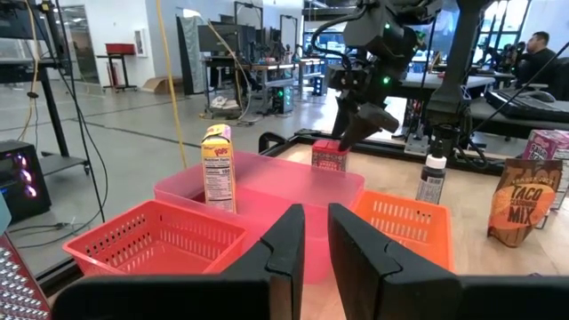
Q: Measure longest side of the packet at (524,195).
A: Approximately 120 mm
Q: Give your best guess for how wide the packet at (524,195) is.
A: Approximately 69 mm
Q: ok so the small dark bottle and the pink tray, which one is further away from the camera in this shot
A: The pink tray
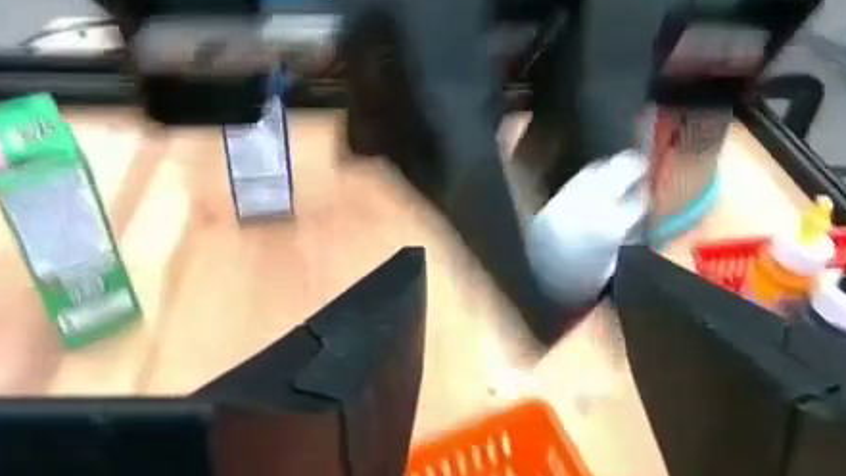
Q: Measure longest side of the green box.
A: Approximately 137 mm
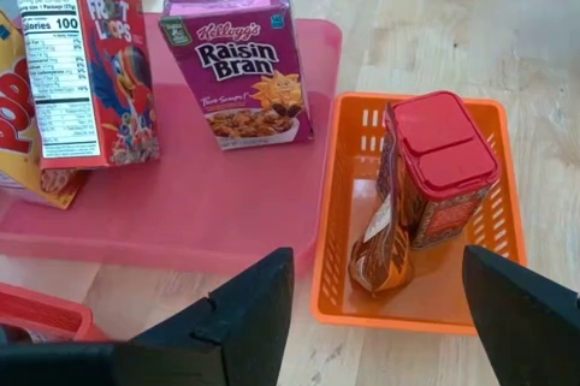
Q: Measure longest side of the red-lidded box at (442,149).
A: Approximately 84 mm
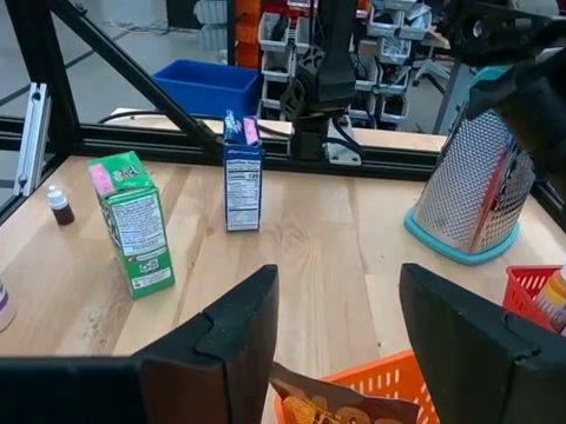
Q: Measure longest side of the blue box at (243,148).
A: Approximately 130 mm
